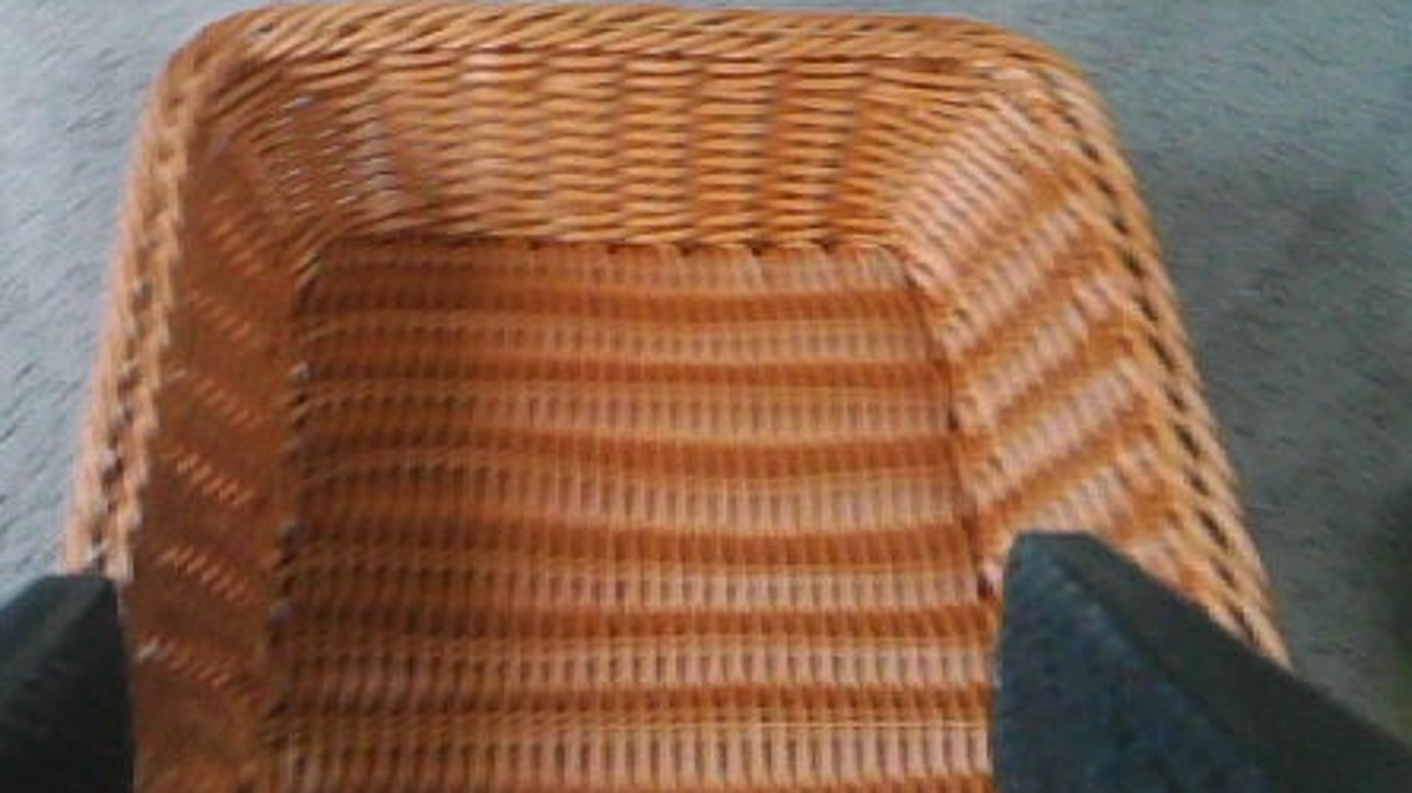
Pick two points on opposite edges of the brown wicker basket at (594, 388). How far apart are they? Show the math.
Real size: about 24.4 cm
Edge pixels: (67, 541), (1251, 554)
Size in pixels = sqrt((1251 - 67)^2 + (554 - 541)^2) = 1184 px
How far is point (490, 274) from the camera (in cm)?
42.3
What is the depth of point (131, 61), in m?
0.47
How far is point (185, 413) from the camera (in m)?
0.34
